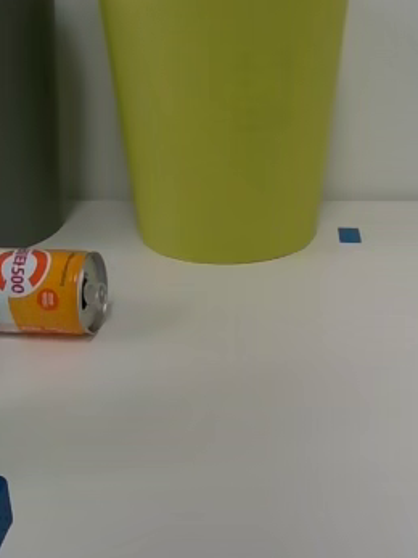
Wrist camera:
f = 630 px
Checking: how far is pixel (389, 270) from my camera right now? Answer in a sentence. The distance between the camera and pixel (389, 270) comes out to 49.0 centimetres.
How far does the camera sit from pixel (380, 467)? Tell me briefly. Pixel (380, 467) appears at a camera distance of 28.7 centimetres.
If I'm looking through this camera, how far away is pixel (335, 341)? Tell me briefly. The camera depth at pixel (335, 341) is 39.4 centimetres.
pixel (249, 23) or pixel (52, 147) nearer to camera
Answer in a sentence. Between pixel (249, 23) and pixel (52, 147), the one that comes first in depth is pixel (249, 23).
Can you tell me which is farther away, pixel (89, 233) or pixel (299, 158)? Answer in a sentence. Between pixel (89, 233) and pixel (299, 158), the one lying at greater depth is pixel (89, 233).
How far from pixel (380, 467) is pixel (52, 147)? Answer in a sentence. Measured point to point, pixel (52, 147) and pixel (380, 467) are 40.8 centimetres apart.
